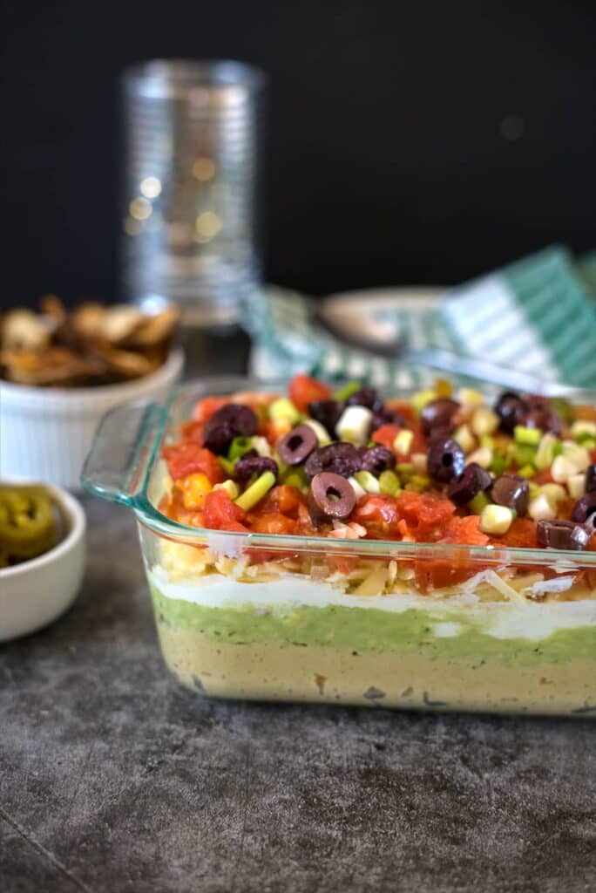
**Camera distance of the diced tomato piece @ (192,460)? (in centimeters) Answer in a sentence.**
From the lens, the diced tomato piece @ (192,460) is about 55.2 centimeters away.

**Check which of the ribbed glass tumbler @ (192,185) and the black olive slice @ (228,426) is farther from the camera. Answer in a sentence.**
As for the ribbed glass tumbler @ (192,185) and the black olive slice @ (228,426), the farther away is the ribbed glass tumbler.

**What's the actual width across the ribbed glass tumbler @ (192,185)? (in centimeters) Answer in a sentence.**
Edge to edge, the ribbed glass tumbler @ (192,185) spans 6.4 centimeters.

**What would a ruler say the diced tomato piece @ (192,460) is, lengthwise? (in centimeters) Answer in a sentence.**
The span of the diced tomato piece @ (192,460) along its longest direction is 2.2 centimeters.

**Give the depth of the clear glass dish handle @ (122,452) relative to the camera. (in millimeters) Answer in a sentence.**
The camera sees the clear glass dish handle @ (122,452) at a depth of 561 millimeters.

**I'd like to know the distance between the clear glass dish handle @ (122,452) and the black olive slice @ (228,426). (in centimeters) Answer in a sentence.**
The straight-line distance between the clear glass dish handle @ (122,452) and the black olive slice @ (228,426) is 3.7 centimeters.

